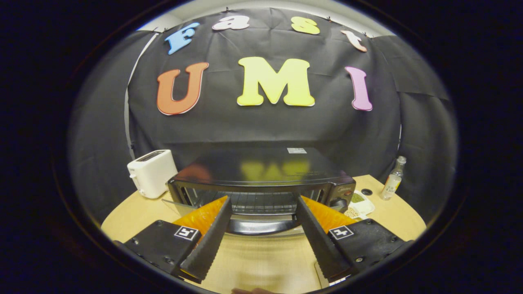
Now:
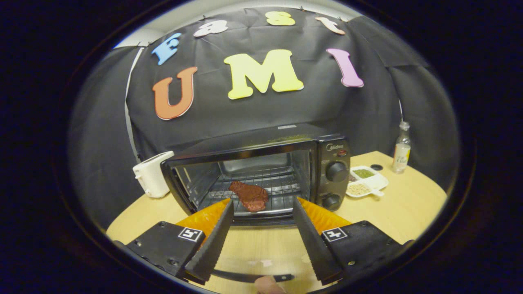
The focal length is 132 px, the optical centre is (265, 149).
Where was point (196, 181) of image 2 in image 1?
[202, 197]
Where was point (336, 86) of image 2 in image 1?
[346, 108]
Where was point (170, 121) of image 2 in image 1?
[171, 117]
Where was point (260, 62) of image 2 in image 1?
[276, 70]
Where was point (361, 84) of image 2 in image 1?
[370, 108]
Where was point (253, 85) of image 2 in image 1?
[264, 94]
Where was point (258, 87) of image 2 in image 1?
[269, 97]
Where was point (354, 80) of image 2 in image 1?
[364, 103]
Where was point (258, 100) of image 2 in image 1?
[267, 110]
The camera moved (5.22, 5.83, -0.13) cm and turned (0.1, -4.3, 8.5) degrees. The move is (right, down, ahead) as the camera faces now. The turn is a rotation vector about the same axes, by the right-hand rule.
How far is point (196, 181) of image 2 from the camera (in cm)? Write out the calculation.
Match in image 1: (202, 197)
Lens distortion: too large to triangulate
Depth ≈ 26.9 cm
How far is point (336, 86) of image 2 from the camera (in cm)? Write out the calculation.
Match in image 1: (346, 108)
Lens distortion: too large to triangulate
Depth ≈ 52.9 cm
